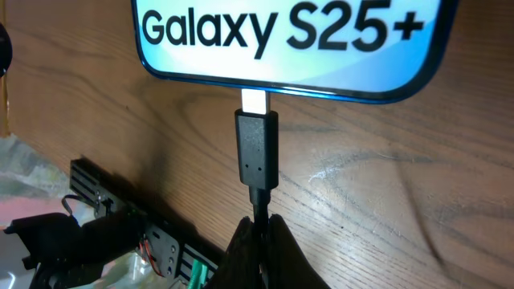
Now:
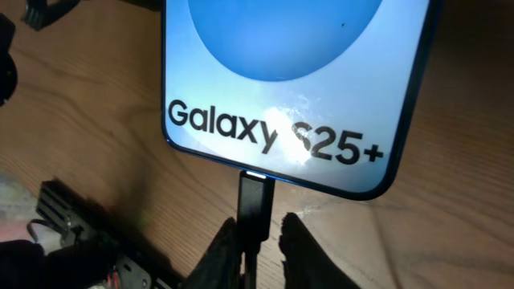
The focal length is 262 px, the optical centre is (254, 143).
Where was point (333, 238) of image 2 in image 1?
[358, 196]
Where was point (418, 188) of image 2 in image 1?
[452, 136]
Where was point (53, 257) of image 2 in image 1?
[87, 227]
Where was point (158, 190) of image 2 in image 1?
[177, 160]
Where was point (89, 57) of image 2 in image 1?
[96, 31]
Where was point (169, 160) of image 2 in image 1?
[184, 130]
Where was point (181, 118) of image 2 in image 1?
moved
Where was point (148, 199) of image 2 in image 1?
[169, 169]
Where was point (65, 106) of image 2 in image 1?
[81, 85]
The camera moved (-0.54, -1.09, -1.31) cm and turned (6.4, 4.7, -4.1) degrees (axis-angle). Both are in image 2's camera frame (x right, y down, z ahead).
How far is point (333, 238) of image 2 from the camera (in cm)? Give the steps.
In image 1: (358, 196)
Lens distortion: small
Without the rotation = (358, 196) rotated by (-6.4, -4.7, 4.1) degrees = (332, 232)
Shift in y = 232 - 238 = -6 px, too small to triangulate
Estimated depth ~ 25.8 cm
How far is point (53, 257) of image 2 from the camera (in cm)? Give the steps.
In image 1: (87, 227)
Lens distortion: small
Without the rotation = (87, 227) rotated by (-6.4, -4.7, 4.1) degrees = (39, 252)
Shift in x = 39 - 53 = -14 px
Pixels from centre = 39 - 254 = -215 px
Depth = (focal length * move right - pixels from centre * move ahead) / shift = (262 * (-0.54) - (-215) * (-1.31)) / (-14) = (-141.48 - 281.65) / (-14) = -423.13 / (-14) = 30.2 cm
